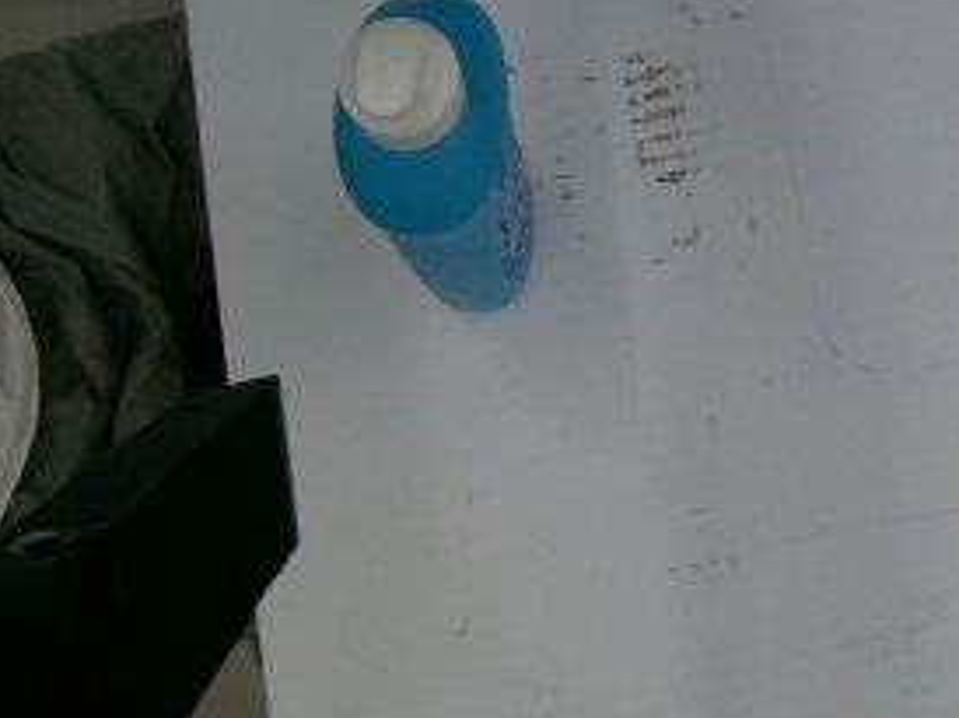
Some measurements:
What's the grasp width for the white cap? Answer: 31mm
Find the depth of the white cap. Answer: 193mm
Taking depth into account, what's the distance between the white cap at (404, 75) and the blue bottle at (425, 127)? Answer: 15mm
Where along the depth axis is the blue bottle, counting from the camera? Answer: 204mm
